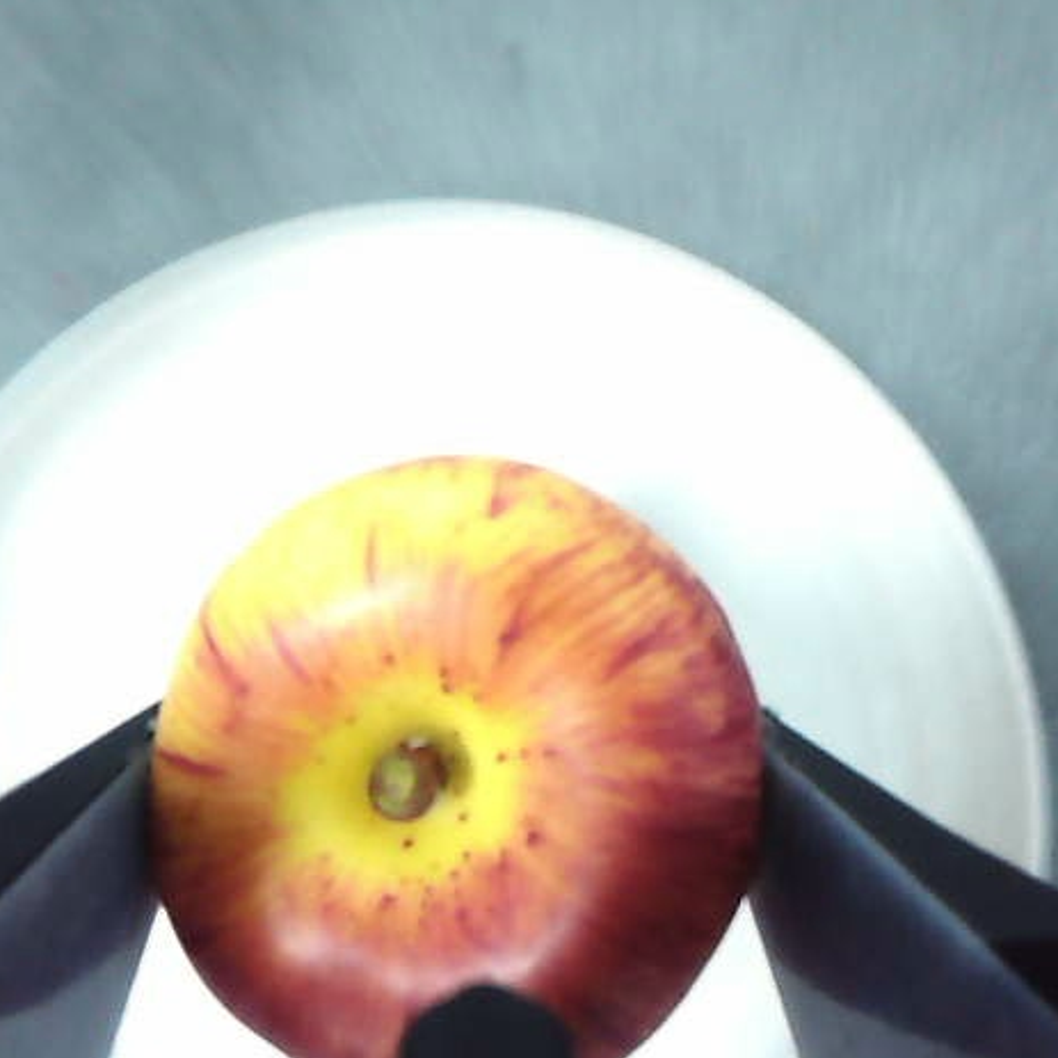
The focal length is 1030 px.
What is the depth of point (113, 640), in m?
0.197
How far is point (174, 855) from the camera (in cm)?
10.7
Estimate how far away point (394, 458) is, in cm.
20.8
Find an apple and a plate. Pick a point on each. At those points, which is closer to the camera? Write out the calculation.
Apple: pixel (458, 734), depth ~ 10.2 cm
Plate: pixel (314, 350), depth ~ 20.3 cm
Compare the depths: 10.2 < 20.3
Closer to the camera: apple
